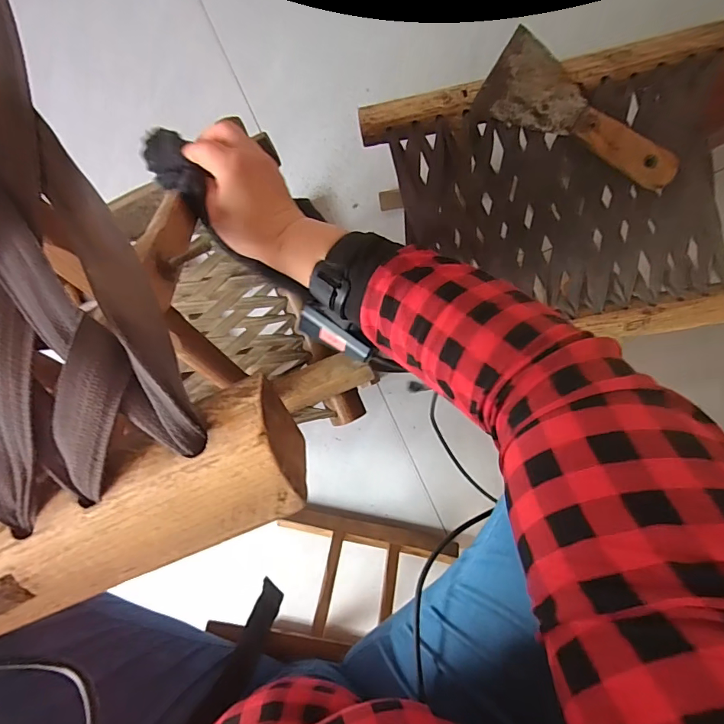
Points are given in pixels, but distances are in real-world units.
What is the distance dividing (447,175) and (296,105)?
1.412 ft

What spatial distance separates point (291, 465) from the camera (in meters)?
0.11

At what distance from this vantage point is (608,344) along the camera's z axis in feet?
0.72

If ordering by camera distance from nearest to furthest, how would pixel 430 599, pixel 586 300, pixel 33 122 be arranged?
pixel 33 122
pixel 430 599
pixel 586 300

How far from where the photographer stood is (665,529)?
6.07 inches

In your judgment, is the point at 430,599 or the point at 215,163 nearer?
the point at 215,163

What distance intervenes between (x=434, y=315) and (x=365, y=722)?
0.706 feet

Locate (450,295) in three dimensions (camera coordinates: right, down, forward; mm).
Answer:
(52, -40, 256)

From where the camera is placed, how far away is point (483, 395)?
24.1 centimetres

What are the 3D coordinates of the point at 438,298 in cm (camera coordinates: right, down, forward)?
(4.6, -3.8, 25.6)

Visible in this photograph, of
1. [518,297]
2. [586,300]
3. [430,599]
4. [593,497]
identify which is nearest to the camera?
[593,497]

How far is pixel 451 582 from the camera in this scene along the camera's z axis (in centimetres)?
34.3

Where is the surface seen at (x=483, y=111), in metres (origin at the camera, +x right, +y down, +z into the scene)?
(0.110, -0.227, 0.389)

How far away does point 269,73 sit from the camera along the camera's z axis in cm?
70.3

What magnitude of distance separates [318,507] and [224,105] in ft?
2.29

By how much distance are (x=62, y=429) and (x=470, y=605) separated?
11.99 inches

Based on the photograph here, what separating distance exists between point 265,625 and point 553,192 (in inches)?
20.74

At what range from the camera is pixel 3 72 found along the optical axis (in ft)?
0.41

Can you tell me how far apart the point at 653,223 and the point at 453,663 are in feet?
1.35

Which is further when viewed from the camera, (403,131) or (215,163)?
(403,131)

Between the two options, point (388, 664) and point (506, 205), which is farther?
point (506, 205)

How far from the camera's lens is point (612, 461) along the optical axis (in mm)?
178

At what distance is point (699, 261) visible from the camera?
15.50 inches
